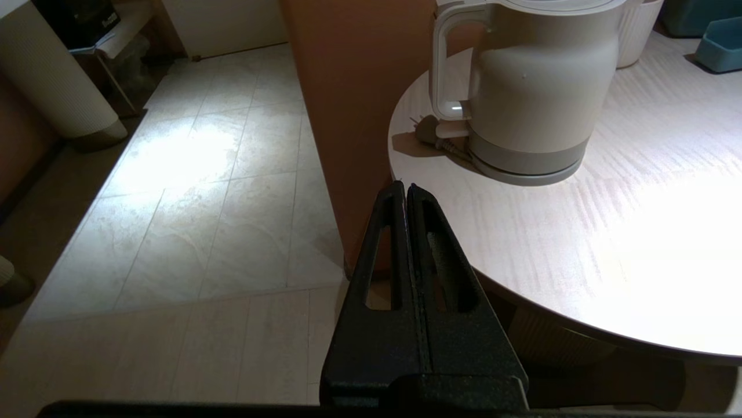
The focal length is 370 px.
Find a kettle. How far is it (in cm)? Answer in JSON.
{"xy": [545, 56], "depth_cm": 34.0}
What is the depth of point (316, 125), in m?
0.83
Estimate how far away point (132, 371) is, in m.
1.15
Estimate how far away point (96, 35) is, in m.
1.83
